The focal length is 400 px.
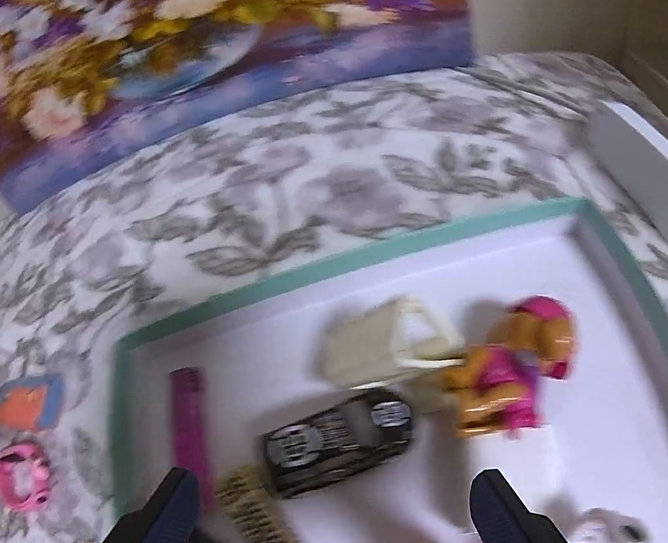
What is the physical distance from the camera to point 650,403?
15.1 cm

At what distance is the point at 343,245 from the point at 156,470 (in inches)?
6.80

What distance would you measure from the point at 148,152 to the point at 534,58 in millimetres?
426

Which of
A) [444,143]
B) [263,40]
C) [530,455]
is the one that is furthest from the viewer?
[263,40]

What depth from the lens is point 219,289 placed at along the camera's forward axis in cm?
25.0

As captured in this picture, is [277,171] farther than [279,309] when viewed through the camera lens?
Yes

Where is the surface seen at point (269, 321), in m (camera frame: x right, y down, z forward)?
(-0.036, 0.028, 0.223)

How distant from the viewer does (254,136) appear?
1.138 ft

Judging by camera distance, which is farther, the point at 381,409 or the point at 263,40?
the point at 263,40

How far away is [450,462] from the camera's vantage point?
0.525ft

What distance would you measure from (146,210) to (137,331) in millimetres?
153

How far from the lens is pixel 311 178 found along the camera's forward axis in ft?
0.959

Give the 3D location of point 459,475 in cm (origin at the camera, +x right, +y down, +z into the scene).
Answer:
(5.7, 8.8, 15.5)

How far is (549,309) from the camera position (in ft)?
0.502

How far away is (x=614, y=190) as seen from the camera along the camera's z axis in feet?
0.779

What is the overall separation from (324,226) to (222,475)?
163 millimetres

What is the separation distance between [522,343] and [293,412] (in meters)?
0.114

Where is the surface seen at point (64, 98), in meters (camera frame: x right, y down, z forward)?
(-0.284, -0.208, 0.338)

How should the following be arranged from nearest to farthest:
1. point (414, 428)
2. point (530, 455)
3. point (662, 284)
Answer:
point (530, 455), point (414, 428), point (662, 284)

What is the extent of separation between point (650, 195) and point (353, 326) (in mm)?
228

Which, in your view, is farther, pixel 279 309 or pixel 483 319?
pixel 279 309

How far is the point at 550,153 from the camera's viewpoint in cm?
26.6

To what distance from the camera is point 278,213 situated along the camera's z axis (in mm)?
277
